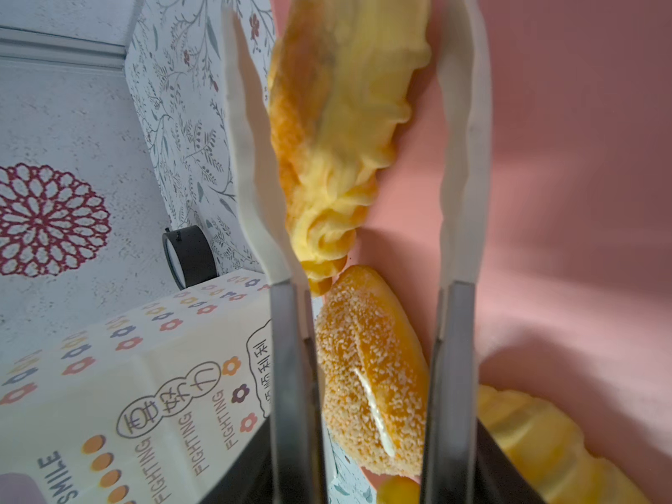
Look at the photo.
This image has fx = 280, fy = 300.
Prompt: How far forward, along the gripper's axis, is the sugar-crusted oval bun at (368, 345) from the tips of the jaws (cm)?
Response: The gripper's remaining advance to be level with the sugar-crusted oval bun at (368, 345) is 3.5cm.

